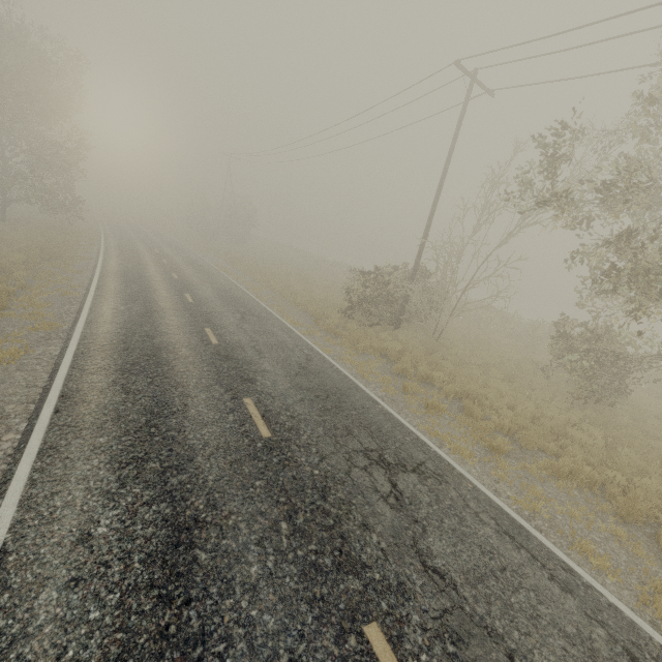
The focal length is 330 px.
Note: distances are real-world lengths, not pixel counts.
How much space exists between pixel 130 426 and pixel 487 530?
6434 millimetres

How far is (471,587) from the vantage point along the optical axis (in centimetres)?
433

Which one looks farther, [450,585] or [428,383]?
[428,383]

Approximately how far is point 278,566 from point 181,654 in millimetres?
1232

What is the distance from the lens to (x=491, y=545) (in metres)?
5.09

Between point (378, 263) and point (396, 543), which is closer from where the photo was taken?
point (396, 543)

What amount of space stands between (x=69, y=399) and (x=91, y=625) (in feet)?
15.2

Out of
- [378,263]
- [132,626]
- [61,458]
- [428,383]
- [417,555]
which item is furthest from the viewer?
[378,263]

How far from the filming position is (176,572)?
3.81m

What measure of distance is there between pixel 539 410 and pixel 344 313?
9354 millimetres

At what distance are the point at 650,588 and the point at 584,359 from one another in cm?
780

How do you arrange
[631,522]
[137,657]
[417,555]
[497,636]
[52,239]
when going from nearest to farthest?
[137,657]
[497,636]
[417,555]
[631,522]
[52,239]

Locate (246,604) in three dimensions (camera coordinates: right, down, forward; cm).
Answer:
(-92, 299, 361)

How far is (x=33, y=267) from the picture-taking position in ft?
52.5

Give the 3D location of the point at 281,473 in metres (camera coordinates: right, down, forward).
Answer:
(-0.83, 2.41, 5.61)

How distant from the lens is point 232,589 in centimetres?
374

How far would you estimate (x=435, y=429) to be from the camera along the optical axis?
8.29m

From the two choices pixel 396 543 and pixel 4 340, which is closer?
pixel 396 543

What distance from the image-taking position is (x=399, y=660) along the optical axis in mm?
3385

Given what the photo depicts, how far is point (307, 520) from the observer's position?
4.79 metres

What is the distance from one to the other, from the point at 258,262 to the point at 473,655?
32.2 meters
